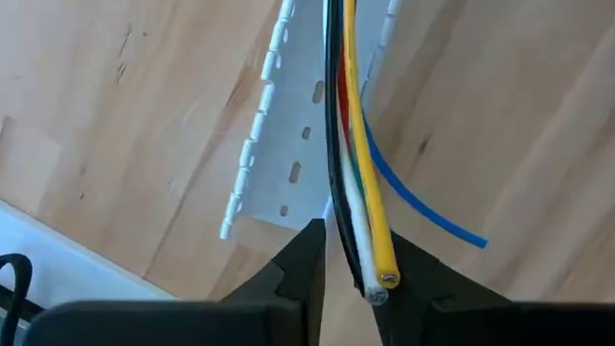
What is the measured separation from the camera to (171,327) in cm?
3.5

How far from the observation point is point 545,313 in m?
0.034

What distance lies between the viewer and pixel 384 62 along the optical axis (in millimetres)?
192

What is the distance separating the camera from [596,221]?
0.193m

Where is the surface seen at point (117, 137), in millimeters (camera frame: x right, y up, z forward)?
(-126, 24, 213)

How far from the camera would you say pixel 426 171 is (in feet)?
0.651

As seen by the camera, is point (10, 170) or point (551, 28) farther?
point (10, 170)

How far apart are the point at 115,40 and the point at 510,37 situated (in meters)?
0.241

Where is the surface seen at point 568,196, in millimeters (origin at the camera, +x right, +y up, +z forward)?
(161, -15, 193)

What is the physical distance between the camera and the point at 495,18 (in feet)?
0.601

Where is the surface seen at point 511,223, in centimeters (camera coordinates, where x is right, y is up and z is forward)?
(12.8, -3.2, 19.8)

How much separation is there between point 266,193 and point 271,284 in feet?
0.455

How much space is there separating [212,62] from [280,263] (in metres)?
0.165

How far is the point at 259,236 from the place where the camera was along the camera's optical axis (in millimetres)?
214

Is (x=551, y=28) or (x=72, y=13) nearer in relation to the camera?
(x=551, y=28)

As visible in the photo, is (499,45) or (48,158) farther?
(48,158)

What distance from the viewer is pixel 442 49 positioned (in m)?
0.188

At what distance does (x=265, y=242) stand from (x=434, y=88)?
0.144m

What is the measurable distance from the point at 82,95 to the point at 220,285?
0.511 ft

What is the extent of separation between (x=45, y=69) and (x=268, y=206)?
173 mm

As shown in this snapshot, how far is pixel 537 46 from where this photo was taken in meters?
0.183
